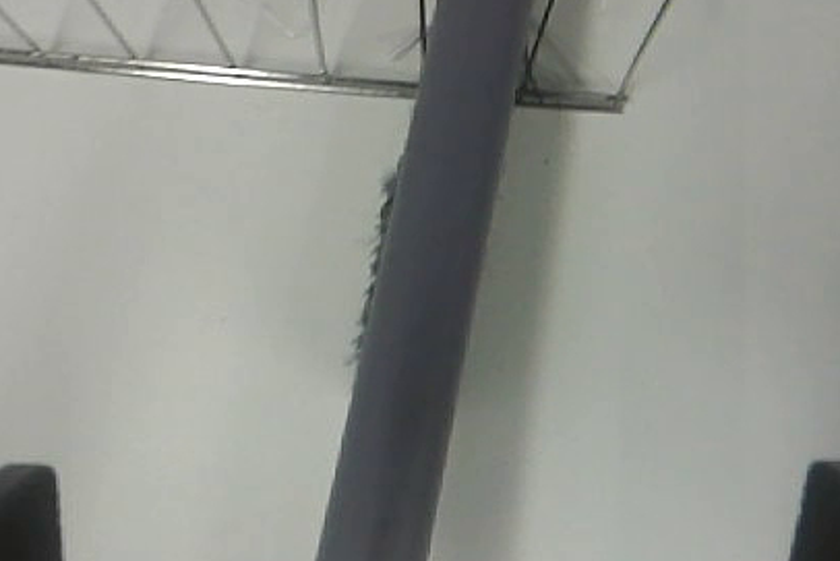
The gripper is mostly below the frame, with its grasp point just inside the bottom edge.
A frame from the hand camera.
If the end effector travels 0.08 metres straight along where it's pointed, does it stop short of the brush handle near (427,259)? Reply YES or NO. YES
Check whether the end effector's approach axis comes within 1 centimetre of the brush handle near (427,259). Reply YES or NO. NO
